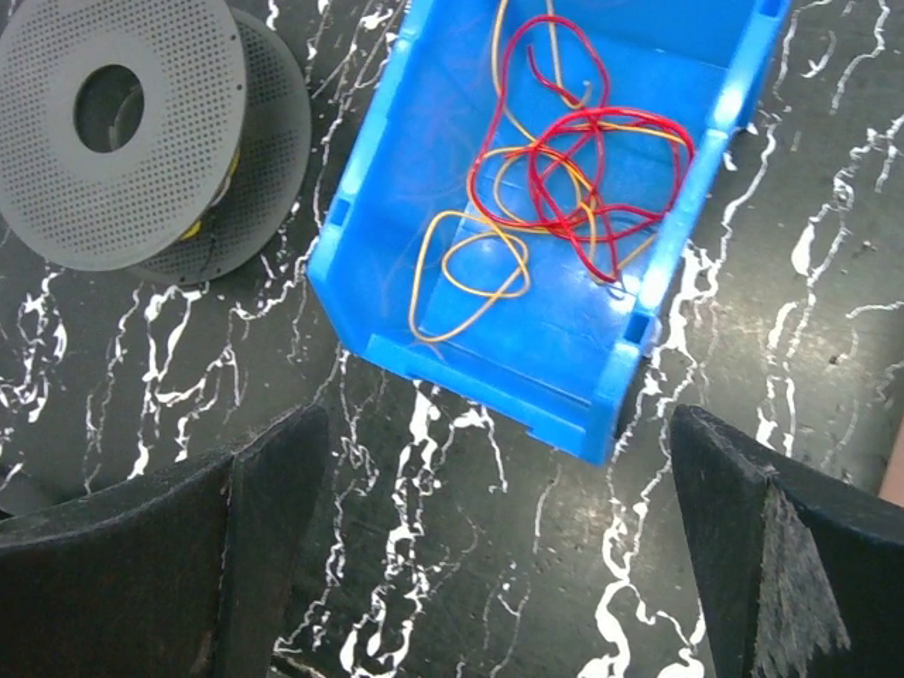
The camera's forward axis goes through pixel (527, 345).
camera frame (x right, y down, z forward): where is the grey perforated plastic spool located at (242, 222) relative to the fingertip point, in inches?
Answer:
(-7.3, -4.0, 10.4)
